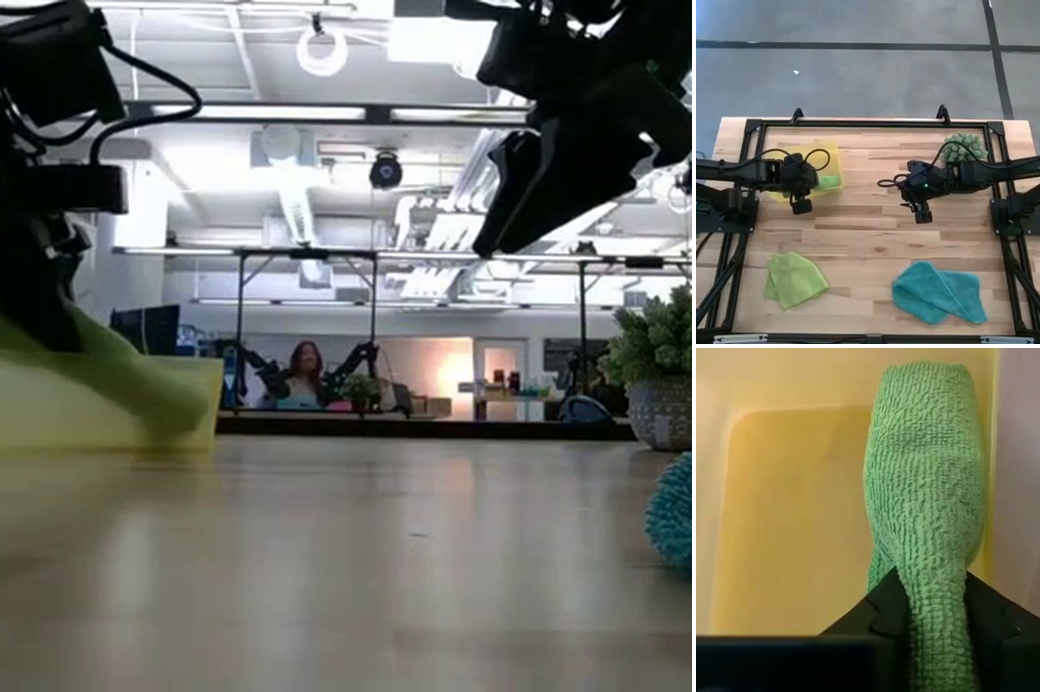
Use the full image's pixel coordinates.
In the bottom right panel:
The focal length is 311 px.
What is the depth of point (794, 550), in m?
0.18
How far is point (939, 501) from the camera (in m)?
0.09
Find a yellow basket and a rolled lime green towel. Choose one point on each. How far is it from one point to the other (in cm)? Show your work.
Yellow basket: at (788, 520), depth: about 18.4 cm
Rolled lime green towel: at (925, 473), depth: about 9.2 cm
Gap across the image: about 7.7 cm
Depth gap = 18.4 - 9.2 = 9.2 cm
Total distance = sqrt(gap across the image^2 + depth gap^2) = sqrt(7.7^2 + 9.2^2) = 12.0 cm
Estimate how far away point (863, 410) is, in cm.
17.9
